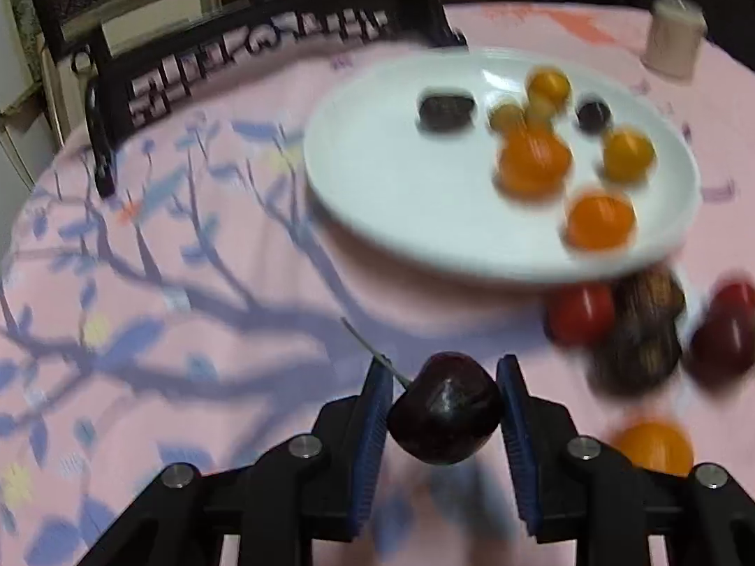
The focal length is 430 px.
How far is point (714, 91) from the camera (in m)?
0.40
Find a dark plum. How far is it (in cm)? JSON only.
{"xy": [723, 344], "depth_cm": 15.9}
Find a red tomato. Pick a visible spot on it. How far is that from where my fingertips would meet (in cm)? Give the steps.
Where the fingertips would meet: at (441, 368), depth ≈ 13.1 cm
Red tomato: at (580, 311), depth ≈ 18.1 cm
Forward = object depth − fingertip depth = 18.1 − 13.1 = 5.0 cm
Right of the fingertips ≈ 6.1 cm
Down from the fingertips ≈ -1.1 cm
Distance = √(forward² + right² + down²) = √(5.0² + 6.1² + (-1.1)²) = 8.0 cm
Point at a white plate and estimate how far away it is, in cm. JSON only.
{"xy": [386, 205], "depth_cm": 25.0}
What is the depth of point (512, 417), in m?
0.09
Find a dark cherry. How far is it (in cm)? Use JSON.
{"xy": [445, 419], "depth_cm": 9.8}
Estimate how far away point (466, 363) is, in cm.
11.0
